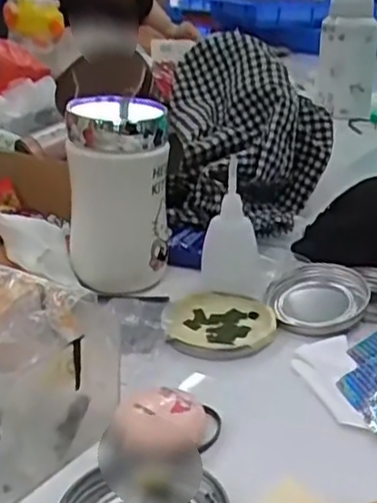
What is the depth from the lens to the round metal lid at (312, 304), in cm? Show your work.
Edges: (266, 299), (370, 299)
True size across the view: about 7.9 cm
Size in the image = 370 - 266 = 104 px
Focal length: about 670 px
Distance = focal length * true size / size in the image = 670 * 7.9 / 104 = 50.9 cm
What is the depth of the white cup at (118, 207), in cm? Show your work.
Edges: (116, 96), (121, 295)
True size across the view: about 15.5 cm
Size in the image = sqrt((121 - 116)^2 + (295 - 96)^2) = 199 px
Distance = focal length * true size / size in the image = 670 * 15.5 / 199 = 52.2 cm
